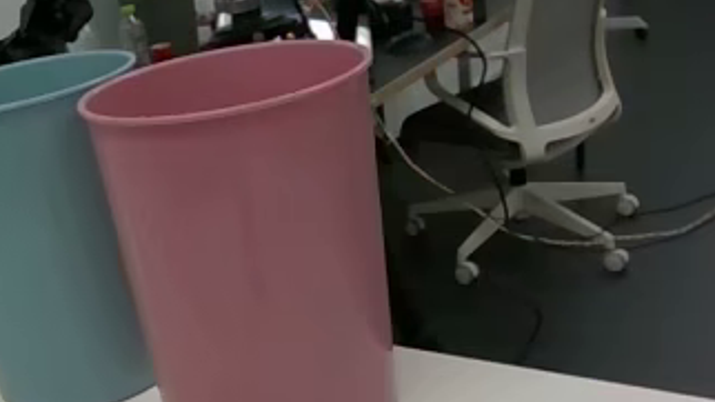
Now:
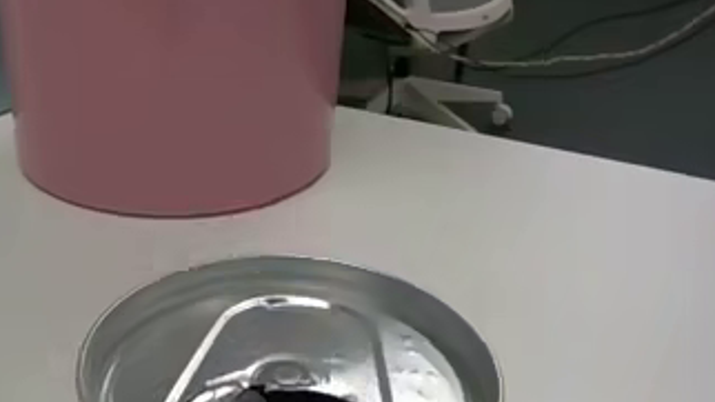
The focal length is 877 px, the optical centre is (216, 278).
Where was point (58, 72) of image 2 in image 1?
[190, 389]
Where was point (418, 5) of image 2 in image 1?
[522, 121]
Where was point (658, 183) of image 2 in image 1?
out of view
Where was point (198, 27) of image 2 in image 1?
[279, 357]
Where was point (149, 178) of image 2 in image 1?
out of view
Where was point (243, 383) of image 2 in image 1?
out of view
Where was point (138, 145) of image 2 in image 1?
out of view
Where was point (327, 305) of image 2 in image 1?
out of view
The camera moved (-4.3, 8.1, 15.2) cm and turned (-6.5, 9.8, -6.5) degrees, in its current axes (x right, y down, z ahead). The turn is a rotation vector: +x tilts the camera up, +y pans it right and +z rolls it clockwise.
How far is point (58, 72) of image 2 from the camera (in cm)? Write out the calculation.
Same point in image 1: (190, 389)
Lens distortion: small
With the camera's turn undone = (190, 389) rotated by (6.5, -9.8, 6.5) degrees = (32, 278)
Shift in y = 278 - 72 = 206 px
Pixels from centre = 278 - 278 = 0 px
Depth = (focal length * move down - pixels from centre * move ahead) / shift = (877 * 8.1 - 0 * 15.2) / 206 = (7103.7 - 0) / 206 = 7103.7 / 206 = 34.5 cm
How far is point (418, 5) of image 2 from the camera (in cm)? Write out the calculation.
Same point in image 1: (522, 121)
Lens distortion: small
With the camera's turn undone = (522, 121) rotated by (6.5, -9.8, 6.5) degrees = (388, 52)
Shift in y = 52 - 5 = 47 px
Pixels from centre = 52 - 278 = -226 px
Depth = (focal length * move down - pixels from centre * move ahead) / shift = (877 * 8.1 - (-226) * 15.2) / 47 = (7103.7 - (-3435.2)) / 47 = 10538.9 / 47 = 224.2 cm
